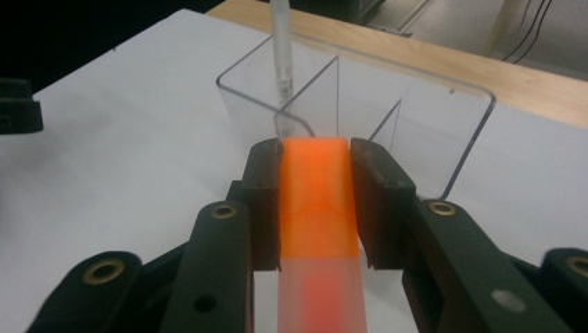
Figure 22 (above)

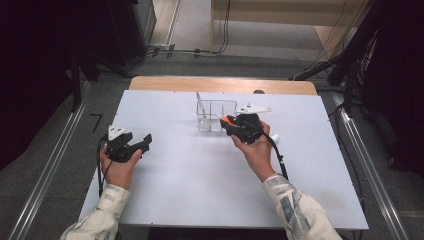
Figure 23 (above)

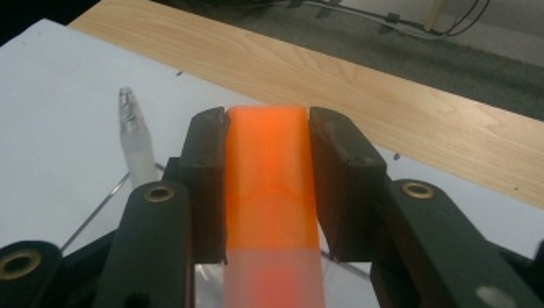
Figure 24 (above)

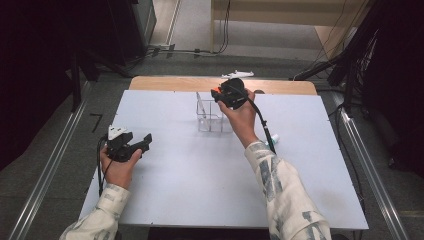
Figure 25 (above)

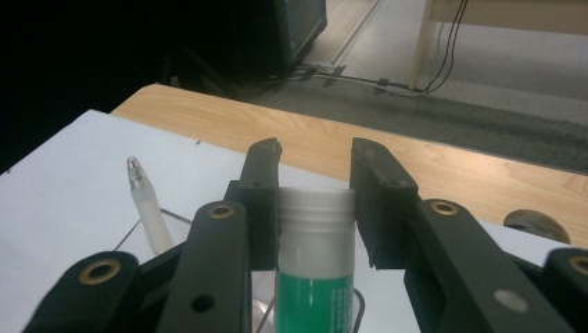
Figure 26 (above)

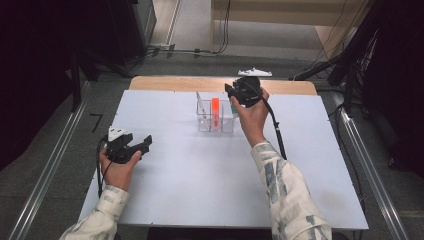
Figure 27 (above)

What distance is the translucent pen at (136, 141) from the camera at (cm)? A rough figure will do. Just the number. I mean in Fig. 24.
13
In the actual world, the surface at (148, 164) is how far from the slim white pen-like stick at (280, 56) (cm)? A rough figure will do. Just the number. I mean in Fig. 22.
16
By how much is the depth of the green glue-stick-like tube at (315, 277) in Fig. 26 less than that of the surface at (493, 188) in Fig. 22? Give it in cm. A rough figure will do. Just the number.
13
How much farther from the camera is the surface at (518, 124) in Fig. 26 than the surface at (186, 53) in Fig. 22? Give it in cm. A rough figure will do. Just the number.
87
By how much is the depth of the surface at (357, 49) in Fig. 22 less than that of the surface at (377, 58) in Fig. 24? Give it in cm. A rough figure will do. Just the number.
94
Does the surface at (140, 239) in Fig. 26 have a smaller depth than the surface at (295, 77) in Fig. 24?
yes
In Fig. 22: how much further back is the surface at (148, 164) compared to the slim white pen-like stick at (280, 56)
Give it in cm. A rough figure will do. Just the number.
9
